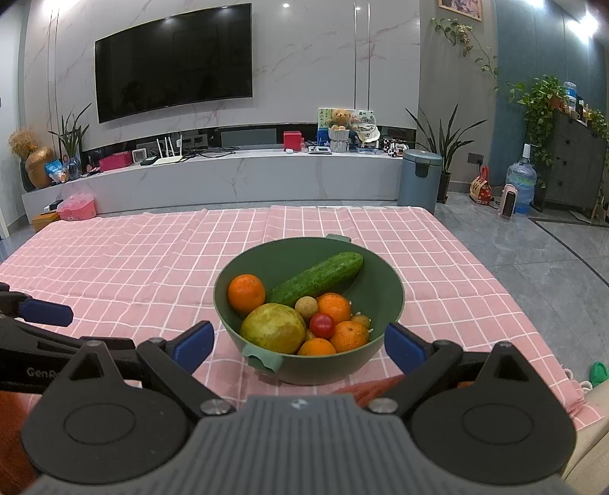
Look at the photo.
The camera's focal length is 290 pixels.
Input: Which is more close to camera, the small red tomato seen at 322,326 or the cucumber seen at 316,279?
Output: The small red tomato.
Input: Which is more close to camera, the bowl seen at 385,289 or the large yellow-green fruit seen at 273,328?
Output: The large yellow-green fruit.
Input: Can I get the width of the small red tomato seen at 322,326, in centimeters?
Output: Roughly 2.7 centimeters.
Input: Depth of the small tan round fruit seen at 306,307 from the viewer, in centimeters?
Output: Roughly 30.8 centimeters.
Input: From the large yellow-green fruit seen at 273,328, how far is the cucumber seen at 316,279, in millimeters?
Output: Roughly 87 millimeters.
